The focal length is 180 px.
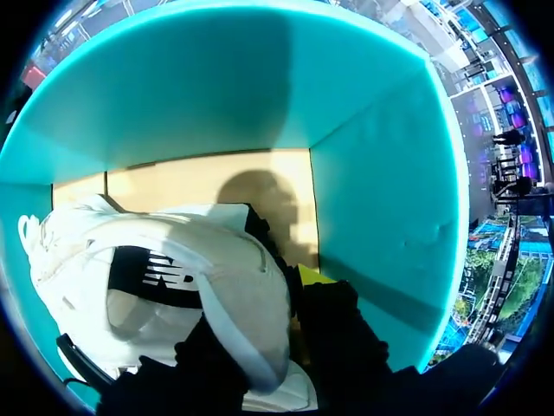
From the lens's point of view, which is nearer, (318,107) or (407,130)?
(407,130)

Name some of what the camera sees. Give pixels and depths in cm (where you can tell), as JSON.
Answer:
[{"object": "shoebox", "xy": [381, 173], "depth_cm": 8.2}, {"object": "shoe", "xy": [174, 261]}]

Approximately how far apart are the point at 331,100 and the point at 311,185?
0.10 m

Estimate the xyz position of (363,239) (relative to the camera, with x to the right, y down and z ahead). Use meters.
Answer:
(0.050, 0.024, 0.102)

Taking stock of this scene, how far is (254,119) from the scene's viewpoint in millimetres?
95

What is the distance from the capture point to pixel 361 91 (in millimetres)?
68

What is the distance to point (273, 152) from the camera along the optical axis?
161mm

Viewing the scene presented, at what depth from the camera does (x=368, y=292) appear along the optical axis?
9.7cm

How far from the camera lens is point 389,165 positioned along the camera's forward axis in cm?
7.5

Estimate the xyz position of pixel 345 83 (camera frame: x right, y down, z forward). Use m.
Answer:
(0.027, -0.049, 0.063)

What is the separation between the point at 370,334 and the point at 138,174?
0.20 m

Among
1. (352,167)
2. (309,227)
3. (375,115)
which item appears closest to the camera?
(375,115)

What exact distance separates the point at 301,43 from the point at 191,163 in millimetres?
135

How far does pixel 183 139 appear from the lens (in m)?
0.11

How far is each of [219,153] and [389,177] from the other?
0.13m

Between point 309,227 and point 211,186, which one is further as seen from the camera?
point 309,227

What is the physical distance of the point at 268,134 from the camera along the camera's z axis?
0.12 metres

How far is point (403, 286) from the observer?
0.07 metres
